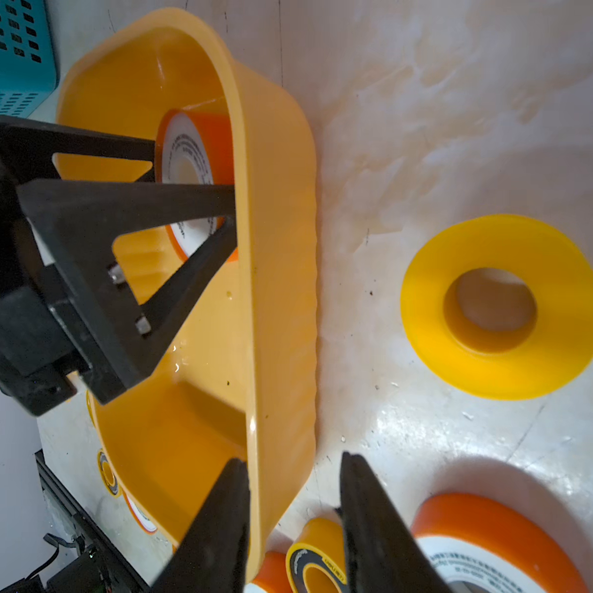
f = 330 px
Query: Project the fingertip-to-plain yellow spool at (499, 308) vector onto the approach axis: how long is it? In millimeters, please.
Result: 50mm ahead.
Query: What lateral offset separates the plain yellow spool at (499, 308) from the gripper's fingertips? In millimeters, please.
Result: Best guess: 78mm right.
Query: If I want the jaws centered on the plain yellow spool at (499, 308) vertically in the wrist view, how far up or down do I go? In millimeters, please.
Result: Jog 24mm up.
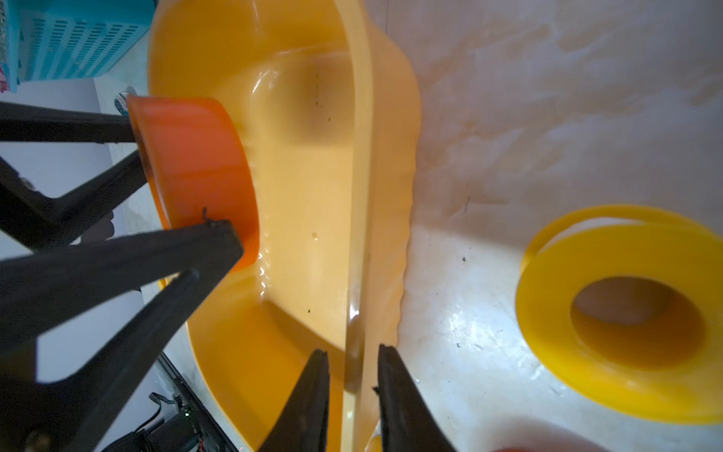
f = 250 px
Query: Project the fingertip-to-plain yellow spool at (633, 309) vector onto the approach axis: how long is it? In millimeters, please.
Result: 6mm ahead.
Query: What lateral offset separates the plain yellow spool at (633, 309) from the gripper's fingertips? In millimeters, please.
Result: Best guess: 99mm right.
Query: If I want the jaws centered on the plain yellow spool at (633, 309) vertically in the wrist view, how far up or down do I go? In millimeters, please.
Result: Jog 20mm up.
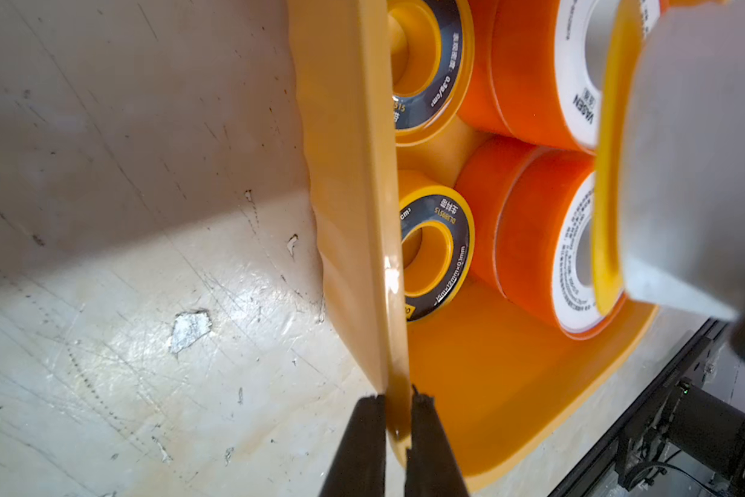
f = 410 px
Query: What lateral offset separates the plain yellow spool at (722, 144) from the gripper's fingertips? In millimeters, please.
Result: Best guess: 43mm right.
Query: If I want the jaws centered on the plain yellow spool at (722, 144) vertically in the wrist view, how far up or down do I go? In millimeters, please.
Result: Jog 69mm up.
